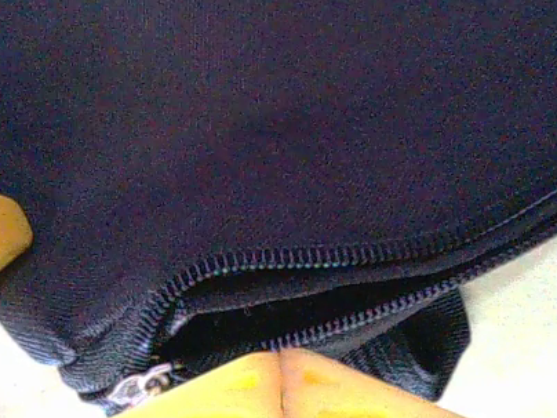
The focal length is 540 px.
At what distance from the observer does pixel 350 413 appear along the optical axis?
0.07 m

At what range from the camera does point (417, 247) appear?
125 mm

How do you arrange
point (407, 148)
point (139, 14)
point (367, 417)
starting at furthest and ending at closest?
1. point (139, 14)
2. point (407, 148)
3. point (367, 417)

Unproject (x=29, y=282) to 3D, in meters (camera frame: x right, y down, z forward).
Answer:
(-0.071, 0.021, 0.153)

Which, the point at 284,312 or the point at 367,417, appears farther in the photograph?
the point at 284,312

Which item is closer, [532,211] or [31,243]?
[532,211]

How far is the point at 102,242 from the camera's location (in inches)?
6.27

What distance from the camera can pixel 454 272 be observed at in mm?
128

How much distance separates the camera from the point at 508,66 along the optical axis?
0.15m

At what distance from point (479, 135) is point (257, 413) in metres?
0.11

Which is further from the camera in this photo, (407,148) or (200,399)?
(407,148)

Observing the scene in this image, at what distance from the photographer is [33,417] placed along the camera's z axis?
0.23 metres

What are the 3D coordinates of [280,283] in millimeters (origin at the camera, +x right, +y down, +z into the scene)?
(0, 17, 124)

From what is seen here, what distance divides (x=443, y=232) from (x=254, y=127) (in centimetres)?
6.9

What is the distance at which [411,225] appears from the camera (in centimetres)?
13.8

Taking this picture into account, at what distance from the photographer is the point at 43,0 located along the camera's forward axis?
217 mm

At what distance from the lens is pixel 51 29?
0.21 meters

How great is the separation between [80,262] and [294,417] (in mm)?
103

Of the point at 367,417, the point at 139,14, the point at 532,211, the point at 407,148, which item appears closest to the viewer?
the point at 367,417

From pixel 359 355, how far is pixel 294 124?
0.07 metres

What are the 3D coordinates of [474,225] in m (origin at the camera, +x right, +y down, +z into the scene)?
(0.047, 0.004, 0.130)

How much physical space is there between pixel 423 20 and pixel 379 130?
3.9cm

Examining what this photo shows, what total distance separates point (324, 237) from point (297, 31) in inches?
2.98
